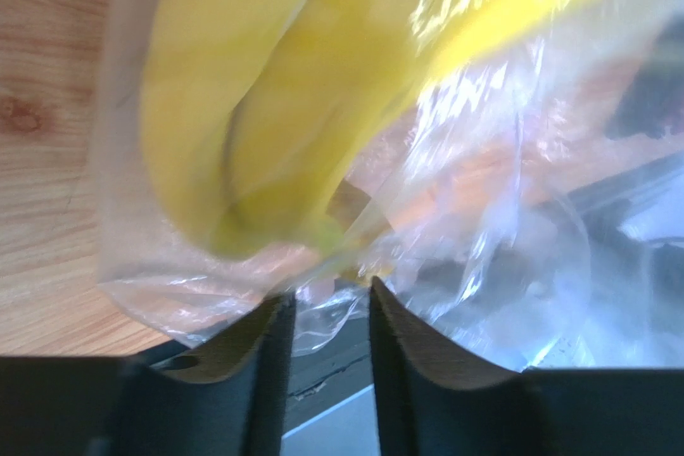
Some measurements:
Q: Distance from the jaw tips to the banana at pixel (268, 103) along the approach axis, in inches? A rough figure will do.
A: 2
